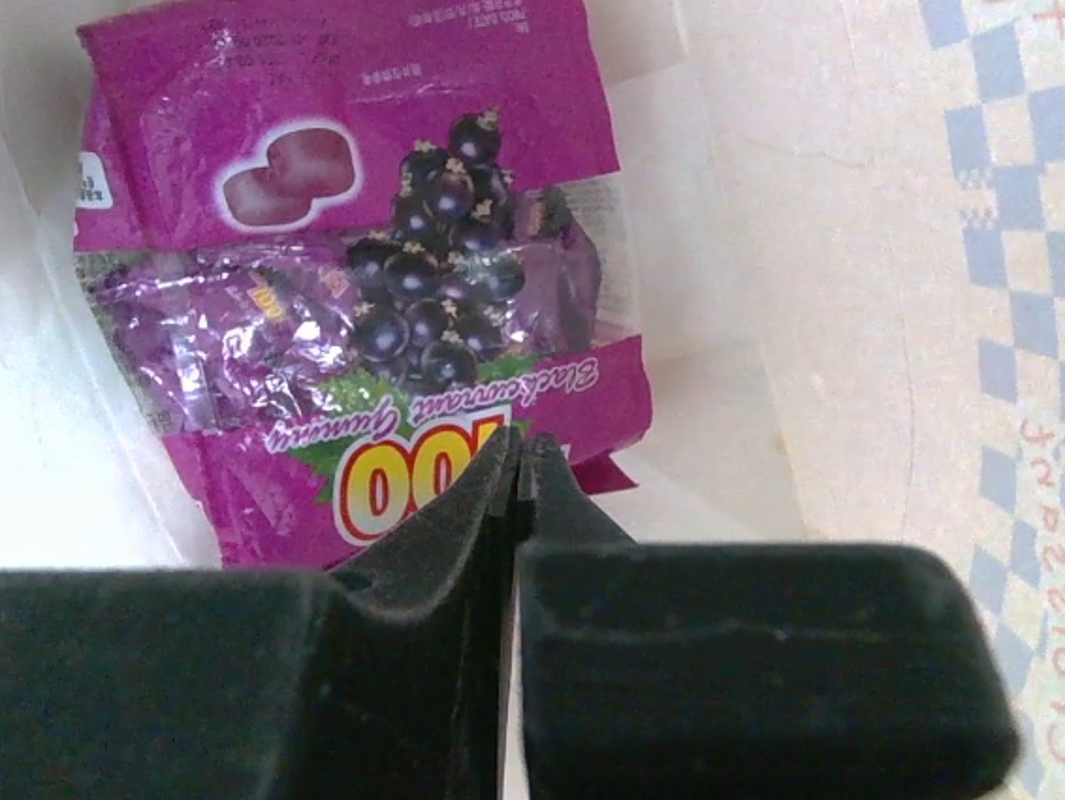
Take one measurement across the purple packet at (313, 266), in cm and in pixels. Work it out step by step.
Real size: about 13.2 cm
Opposite edges: (101, 320), (579, 200)
Apparent size = sqrt((579 - 101)^2 + (320 - 200)^2) = 493 px
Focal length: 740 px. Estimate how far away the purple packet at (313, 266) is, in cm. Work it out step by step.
Distance = focal length * real size / apparent size = 740 * 13.2 / 493 = 19.8 cm
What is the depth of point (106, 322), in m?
0.19
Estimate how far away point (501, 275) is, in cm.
20.7
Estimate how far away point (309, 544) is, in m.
0.20
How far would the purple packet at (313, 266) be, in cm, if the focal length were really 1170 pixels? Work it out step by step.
Distance = focal length * real size / apparent size = 1170 * 13.2 / 493 = 31.3 cm
